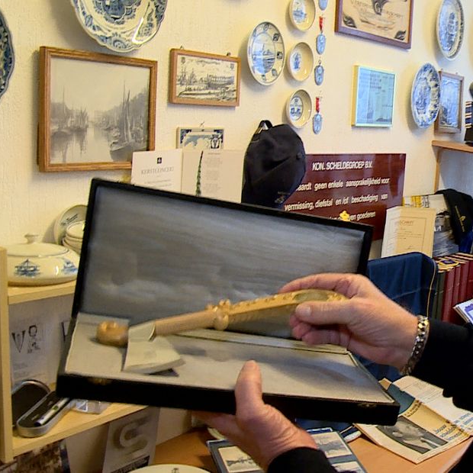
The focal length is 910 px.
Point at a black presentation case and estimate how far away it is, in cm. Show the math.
Location: (197, 275)
Opposite edges: (82, 260), (397, 404)
Apparent span = sqrt((397 - 82)^2 + (404 - 260)^2) = 346 px
Actual span: about 37.2 cm
Depth = focal length * actual span / apparent span = 910 * 37.2 / 346 = 97.8 cm
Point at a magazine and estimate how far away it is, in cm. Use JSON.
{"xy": [423, 422], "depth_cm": 152.9}
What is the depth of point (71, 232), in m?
1.17
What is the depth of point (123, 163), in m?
1.24
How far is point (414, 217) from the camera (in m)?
1.85
